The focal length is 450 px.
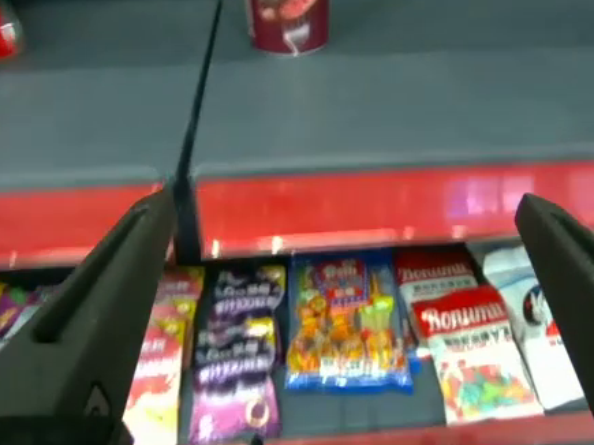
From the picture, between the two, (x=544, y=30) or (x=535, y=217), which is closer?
(x=535, y=217)

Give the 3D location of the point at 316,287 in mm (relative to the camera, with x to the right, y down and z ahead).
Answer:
(29, 96, 659)

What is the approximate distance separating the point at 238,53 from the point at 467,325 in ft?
1.48

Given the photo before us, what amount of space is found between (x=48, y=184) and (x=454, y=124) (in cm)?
24.0

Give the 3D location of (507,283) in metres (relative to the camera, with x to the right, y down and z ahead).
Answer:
(0.302, 0.088, 0.629)

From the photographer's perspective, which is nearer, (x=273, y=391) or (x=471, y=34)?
(x=471, y=34)

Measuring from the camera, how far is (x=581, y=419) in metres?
0.56

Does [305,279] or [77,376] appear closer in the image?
[77,376]

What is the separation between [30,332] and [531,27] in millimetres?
437

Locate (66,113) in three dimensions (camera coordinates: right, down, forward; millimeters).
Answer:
(-155, -73, 307)

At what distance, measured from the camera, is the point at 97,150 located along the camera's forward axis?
0.27 metres

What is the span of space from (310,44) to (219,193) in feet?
0.56

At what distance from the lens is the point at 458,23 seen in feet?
1.29

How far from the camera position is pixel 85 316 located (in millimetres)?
85

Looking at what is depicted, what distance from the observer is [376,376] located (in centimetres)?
56.4

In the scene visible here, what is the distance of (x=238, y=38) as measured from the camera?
0.39 metres

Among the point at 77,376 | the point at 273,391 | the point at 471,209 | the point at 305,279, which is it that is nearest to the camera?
the point at 77,376

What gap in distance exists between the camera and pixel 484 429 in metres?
0.55

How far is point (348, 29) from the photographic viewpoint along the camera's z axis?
1.290ft

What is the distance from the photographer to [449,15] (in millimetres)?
409

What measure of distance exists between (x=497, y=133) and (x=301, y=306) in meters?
0.43

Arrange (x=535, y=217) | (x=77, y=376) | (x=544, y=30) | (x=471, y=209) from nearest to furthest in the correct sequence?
(x=77, y=376) < (x=535, y=217) < (x=471, y=209) < (x=544, y=30)
